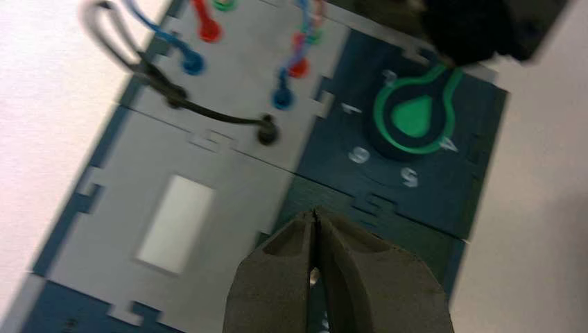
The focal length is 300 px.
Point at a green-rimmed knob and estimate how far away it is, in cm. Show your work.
Position in the image: (411, 121)
Endpoints: (373, 105), (454, 117)
Size in the image = sqrt((454 - 373)^2 + (117 - 105)^2) = 82 px
True size: about 4.5 cm
Depth = focal length * true size / size in the image = 300 * 4.5 / 82 = 16.5 cm
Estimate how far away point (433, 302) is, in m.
0.069
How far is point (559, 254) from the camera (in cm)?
26.3
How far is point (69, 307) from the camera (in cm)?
15.3
